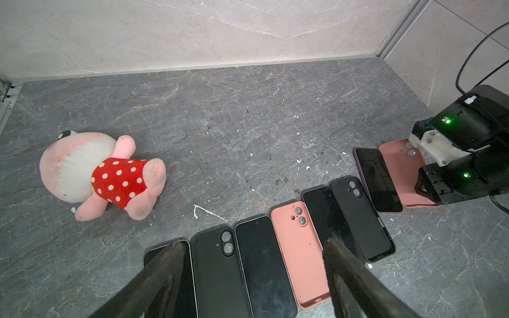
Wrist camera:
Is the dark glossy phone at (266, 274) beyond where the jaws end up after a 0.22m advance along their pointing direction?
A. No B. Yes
A
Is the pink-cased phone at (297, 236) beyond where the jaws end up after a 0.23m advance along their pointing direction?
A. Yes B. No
B
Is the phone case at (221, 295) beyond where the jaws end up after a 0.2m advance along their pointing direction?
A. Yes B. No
B
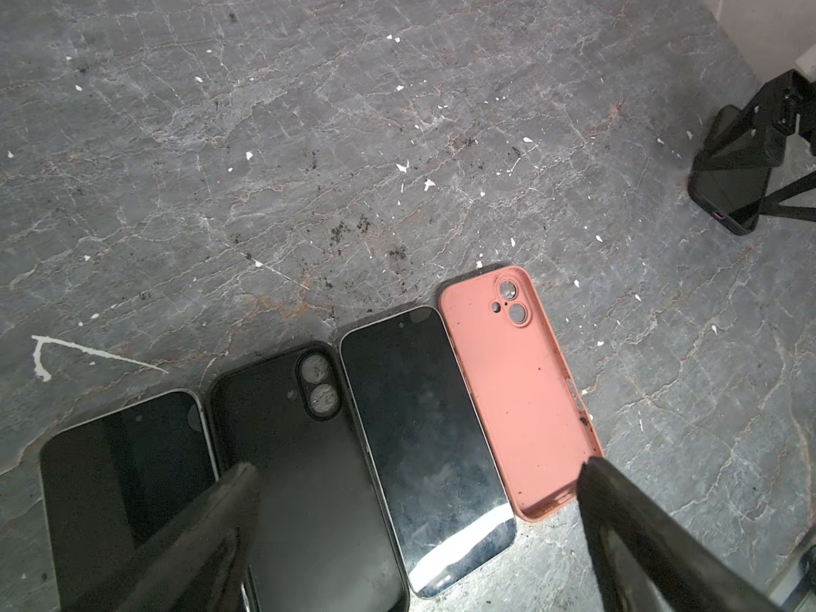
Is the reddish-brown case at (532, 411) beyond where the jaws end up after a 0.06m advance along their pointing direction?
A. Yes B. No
A
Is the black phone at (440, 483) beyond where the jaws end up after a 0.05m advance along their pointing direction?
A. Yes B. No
A
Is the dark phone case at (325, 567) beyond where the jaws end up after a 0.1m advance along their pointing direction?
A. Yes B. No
B
